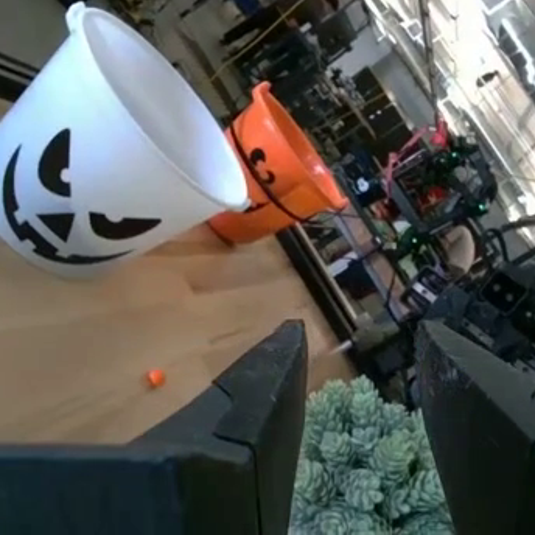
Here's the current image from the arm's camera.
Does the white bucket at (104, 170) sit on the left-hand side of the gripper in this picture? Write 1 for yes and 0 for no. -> 1
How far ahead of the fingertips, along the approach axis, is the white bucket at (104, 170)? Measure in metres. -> Still 0.173 metres.
